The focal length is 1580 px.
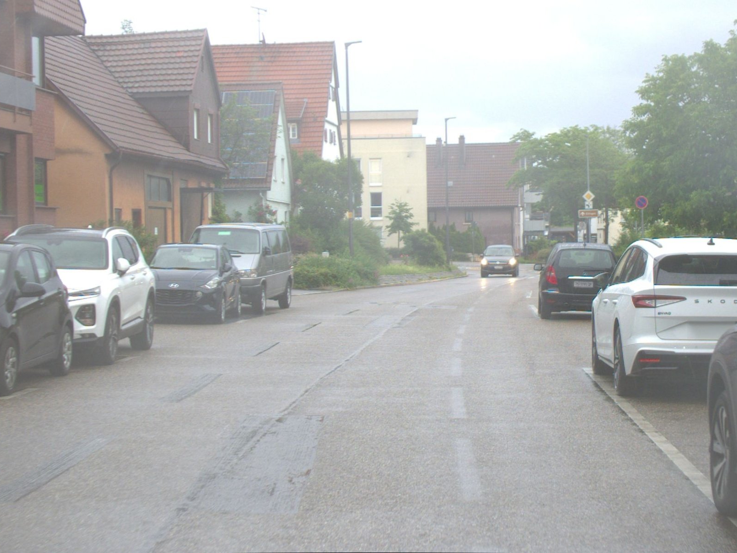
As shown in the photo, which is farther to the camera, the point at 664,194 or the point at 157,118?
the point at 664,194

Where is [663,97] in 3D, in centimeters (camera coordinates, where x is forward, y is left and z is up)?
(5948, -1109, 669)

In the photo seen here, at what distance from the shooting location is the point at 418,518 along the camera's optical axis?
29.9 ft

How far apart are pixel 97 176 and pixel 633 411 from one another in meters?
29.8

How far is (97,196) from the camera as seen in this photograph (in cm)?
4289

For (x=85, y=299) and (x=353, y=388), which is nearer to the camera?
(x=353, y=388)

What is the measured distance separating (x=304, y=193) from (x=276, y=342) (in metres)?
51.3

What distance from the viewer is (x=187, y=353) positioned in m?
21.9

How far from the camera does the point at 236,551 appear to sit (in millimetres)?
8055

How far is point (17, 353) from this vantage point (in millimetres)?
15015

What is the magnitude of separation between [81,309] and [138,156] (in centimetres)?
2662

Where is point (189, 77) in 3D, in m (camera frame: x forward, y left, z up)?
(53.46, 6.06, 6.70)

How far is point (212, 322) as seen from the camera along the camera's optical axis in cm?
2971

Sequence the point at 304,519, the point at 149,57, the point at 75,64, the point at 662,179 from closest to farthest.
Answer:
the point at 304,519 → the point at 75,64 → the point at 149,57 → the point at 662,179

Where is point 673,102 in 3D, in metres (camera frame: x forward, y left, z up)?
(58.40, -11.28, 6.38)

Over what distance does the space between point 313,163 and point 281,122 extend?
16679mm

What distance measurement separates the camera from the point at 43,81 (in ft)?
119

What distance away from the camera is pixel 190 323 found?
1144 inches

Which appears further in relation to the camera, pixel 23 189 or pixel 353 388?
pixel 23 189

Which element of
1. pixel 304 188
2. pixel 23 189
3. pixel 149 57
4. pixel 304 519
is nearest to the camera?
pixel 304 519

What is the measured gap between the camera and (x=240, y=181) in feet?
190

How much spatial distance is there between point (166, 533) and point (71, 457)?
309cm

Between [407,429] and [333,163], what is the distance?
62.0 metres
